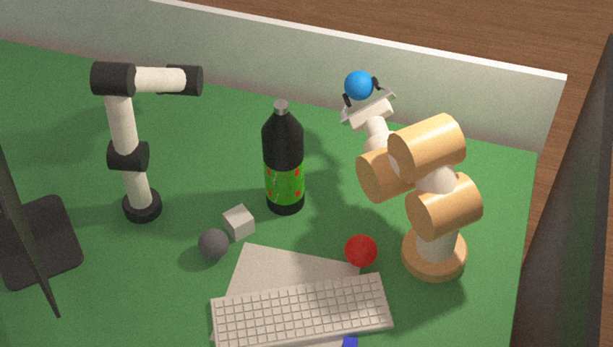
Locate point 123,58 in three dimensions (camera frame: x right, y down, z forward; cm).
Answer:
(-50.0, -31.4, 208.0)

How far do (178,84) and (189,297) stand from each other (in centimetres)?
44.5

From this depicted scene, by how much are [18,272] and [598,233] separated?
1.16m

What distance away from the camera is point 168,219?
1.72 m

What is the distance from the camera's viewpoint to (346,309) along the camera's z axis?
5.086ft

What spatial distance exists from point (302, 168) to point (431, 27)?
1831mm

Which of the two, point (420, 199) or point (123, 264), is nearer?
point (420, 199)

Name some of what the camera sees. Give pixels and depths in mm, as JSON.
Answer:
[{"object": "cube", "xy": [238, 222], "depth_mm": 1652}, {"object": "keyboard", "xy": [301, 313], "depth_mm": 1548}]

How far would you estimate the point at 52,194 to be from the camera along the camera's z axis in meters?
1.76

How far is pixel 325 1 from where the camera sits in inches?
133.75

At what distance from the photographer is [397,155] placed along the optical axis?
58.60 inches

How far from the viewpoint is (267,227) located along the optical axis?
1705mm

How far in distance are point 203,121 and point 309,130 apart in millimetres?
269

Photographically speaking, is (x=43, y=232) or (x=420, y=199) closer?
(x=420, y=199)

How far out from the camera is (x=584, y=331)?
112.8 centimetres

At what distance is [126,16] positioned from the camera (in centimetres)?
195.6

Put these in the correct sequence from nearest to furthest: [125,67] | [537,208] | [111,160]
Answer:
[125,67], [111,160], [537,208]

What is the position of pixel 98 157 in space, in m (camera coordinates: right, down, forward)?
(-0.502, -0.039, 1.843)
